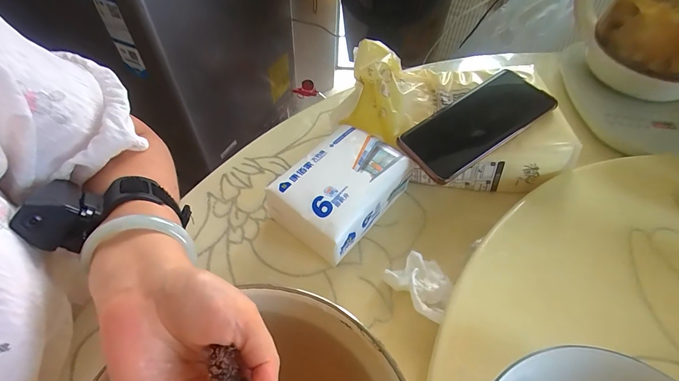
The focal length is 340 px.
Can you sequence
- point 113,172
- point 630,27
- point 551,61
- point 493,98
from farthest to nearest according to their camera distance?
point 551,61 → point 630,27 → point 493,98 → point 113,172

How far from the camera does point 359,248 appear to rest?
0.355 metres

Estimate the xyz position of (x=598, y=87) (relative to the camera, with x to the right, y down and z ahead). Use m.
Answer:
(0.366, -0.145, 0.481)

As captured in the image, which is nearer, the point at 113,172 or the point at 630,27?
the point at 113,172

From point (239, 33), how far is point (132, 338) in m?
1.198

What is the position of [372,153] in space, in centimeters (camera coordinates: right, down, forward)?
(3.4, -3.8, 35.3)

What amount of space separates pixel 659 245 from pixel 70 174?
1.730ft

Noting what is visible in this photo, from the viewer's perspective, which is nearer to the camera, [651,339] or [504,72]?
[651,339]

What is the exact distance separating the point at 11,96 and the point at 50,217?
0.253 feet

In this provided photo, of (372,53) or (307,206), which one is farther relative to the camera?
(372,53)

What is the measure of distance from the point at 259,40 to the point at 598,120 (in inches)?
39.21

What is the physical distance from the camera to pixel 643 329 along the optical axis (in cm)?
27.7

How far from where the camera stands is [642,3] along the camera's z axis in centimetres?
44.7

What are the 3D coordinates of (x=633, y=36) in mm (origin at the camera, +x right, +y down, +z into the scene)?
(365, -192, 423)

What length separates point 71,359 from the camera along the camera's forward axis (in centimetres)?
27.6

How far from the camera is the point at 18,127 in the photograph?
212 millimetres

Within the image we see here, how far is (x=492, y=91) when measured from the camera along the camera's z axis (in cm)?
38.9

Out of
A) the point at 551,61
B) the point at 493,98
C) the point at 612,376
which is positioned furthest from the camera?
the point at 551,61

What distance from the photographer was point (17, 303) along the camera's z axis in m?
0.190

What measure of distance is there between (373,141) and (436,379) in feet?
0.742

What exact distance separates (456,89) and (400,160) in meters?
0.124

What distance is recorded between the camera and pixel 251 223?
0.365 m

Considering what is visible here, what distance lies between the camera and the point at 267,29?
108.6 centimetres
